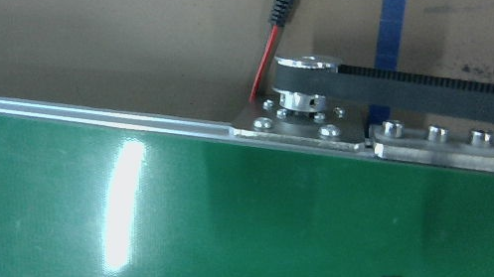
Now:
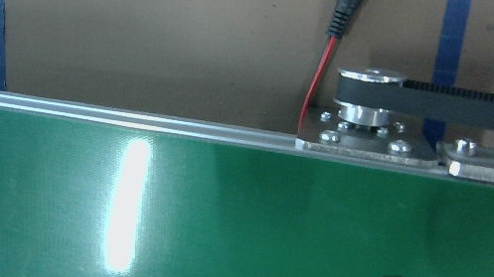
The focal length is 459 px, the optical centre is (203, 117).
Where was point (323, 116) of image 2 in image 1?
[265, 104]
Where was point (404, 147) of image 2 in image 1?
[333, 131]
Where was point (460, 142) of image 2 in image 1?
[387, 124]
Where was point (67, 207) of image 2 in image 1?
[14, 204]
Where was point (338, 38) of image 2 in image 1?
[280, 26]
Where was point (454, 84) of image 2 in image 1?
[396, 68]
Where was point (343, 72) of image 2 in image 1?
[279, 60]
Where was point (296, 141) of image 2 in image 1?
[229, 129]
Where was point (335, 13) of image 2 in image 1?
[276, 1]
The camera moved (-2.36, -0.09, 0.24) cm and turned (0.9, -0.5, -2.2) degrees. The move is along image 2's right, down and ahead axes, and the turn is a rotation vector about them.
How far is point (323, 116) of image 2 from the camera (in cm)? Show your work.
Same point in image 1: (265, 104)
Lens distortion: small
Without the rotation = (265, 104) rotated by (-0.9, 0.5, 2.2) degrees = (269, 114)
Shift in x = 269 - 323 = -54 px
Pixels from centre = 269 - 203 = 66 px
Depth = (focal length * move right - pixels from centre * move ahead) / shift = (459 * (-2.36) - 66 * 0.24) / (-54) = (-1083.24 - 15.84) / (-54) = -1099.08 / (-54) = 20.4 cm
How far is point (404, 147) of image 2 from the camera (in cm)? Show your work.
Same point in image 1: (333, 131)
Lens distortion: small
Without the rotation = (333, 131) rotated by (-0.9, 0.5, 2.2) degrees = (337, 143)
Shift in x = 337 - 404 = -67 px
Pixels from centre = 337 - 203 = 134 px
Depth = (focal length * move right - pixels from centre * move ahead) / shift = (459 * (-2.36) - 134 * 0.24) / (-67) = (-1083.24 - 32.16) / (-67) = -1115.4 / (-67) = 16.6 cm
